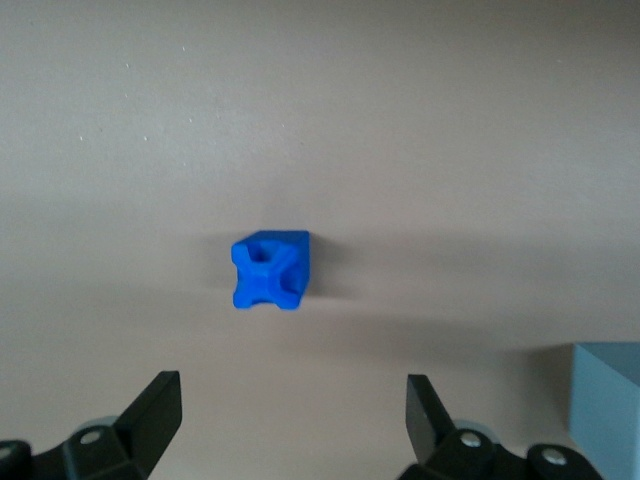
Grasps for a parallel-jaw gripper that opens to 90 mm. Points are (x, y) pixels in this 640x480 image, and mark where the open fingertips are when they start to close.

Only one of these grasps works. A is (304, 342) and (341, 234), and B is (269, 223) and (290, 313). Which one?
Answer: B

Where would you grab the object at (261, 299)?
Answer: [[225, 270], [317, 269]]

